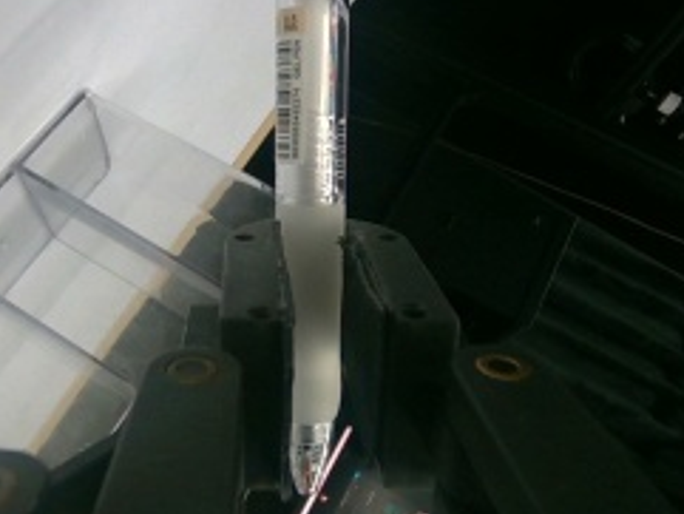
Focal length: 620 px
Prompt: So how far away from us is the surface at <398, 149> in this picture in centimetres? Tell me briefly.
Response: Roughly 128 centimetres from the viewpoint.

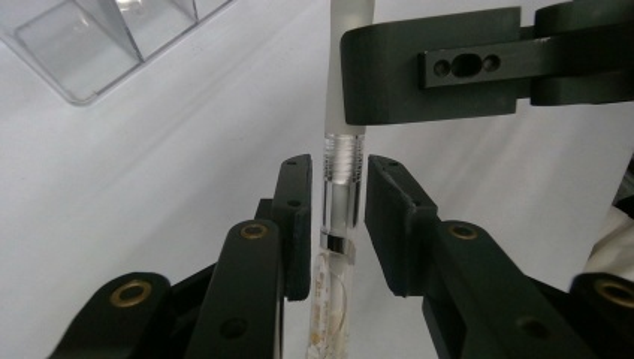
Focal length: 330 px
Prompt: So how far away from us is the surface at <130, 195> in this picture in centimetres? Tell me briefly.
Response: Roughly 17 centimetres from the viewpoint.

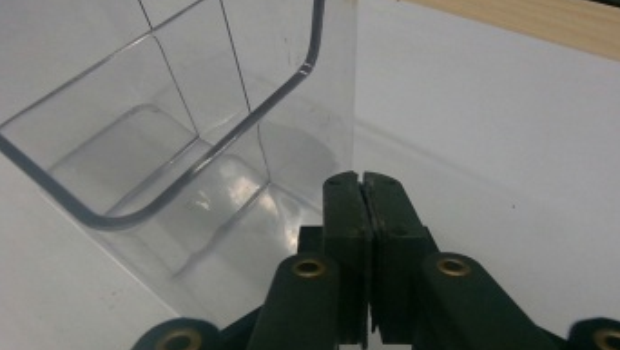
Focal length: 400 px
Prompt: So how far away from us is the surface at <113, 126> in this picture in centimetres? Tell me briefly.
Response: Roughly 19 centimetres from the viewpoint.

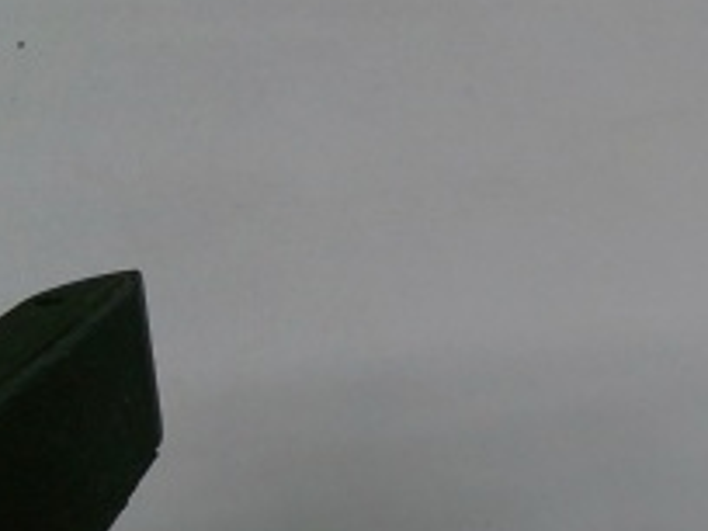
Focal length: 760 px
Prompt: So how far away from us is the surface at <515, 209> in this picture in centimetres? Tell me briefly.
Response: Roughly 22 centimetres from the viewpoint.

